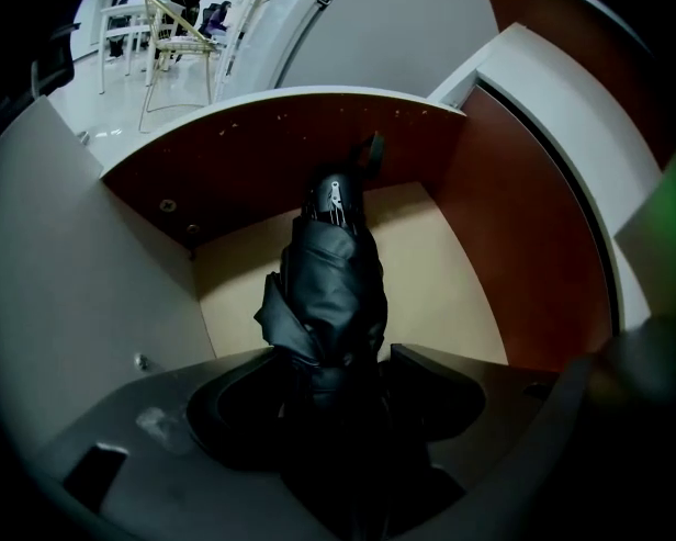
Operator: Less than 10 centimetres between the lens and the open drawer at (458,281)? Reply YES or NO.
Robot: NO.
